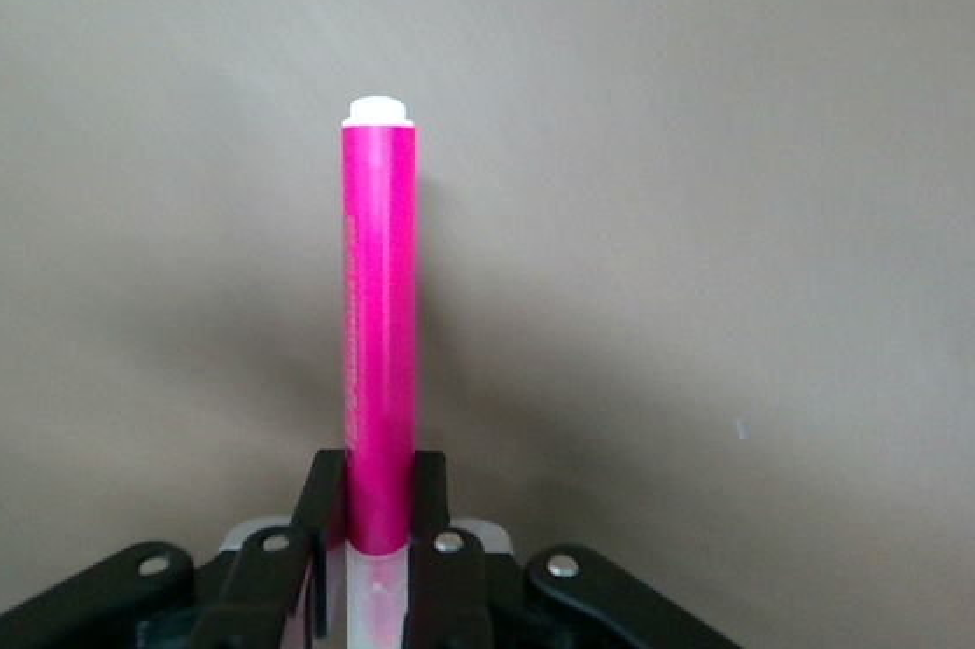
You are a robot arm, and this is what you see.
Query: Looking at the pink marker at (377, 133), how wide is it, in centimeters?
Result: 1.4
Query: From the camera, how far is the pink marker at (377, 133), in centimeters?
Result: 12.6
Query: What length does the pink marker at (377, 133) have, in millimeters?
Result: 93
